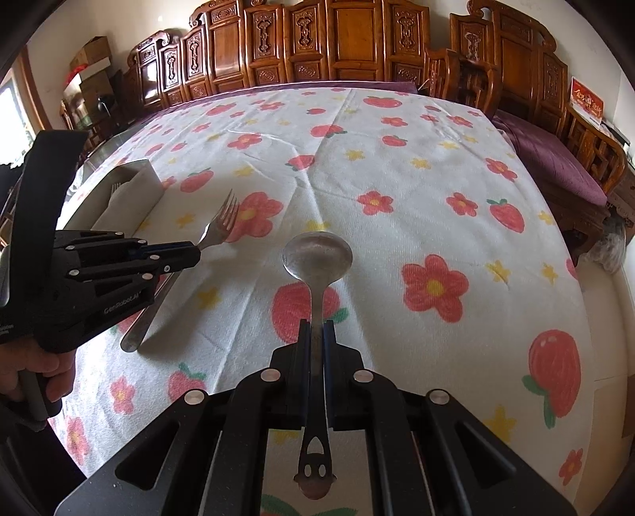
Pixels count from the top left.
**Question:** The spot at pixel (331,392) nearer to the lens than the spot at pixel (488,293)? Write 1 for yes and 0 for no.
**Answer:** 1

**Question:** Is the spot at pixel (358,413) out past 20cm from the camera? Write 1 for yes and 0 for no.
**Answer:** 0

**Question:** Looking at this photo, what's the depth of the spot at pixel (134,284) (centimetres)? Round it. Leave out the unit.
**Answer:** 11

**Question:** What's the camera depth reading for the spot at pixel (225,77) (centimetres)? Round it. Leave out the unit.
**Answer:** 99

**Question:** Where along the depth axis is the spot at pixel (243,329), counting from the camera (centimetres)? Round it. Leave out the unit.
**Answer:** 16

**Question:** Roughly how far is the spot at pixel (243,329) from the spot at pixel (488,293) in the actual scene (centimetres)? Round it. Leave out the unit.
**Answer:** 19

**Question:** Say the depth of the spot at pixel (425,372). Answer in centimetres. Round it. Leave out the unit.
**Answer:** 13

**Question:** Next, the distance between the spot at pixel (425,372) and the spot at pixel (331,392). Answer in centimetres. Round it. Leave out the unit.
**Answer:** 9

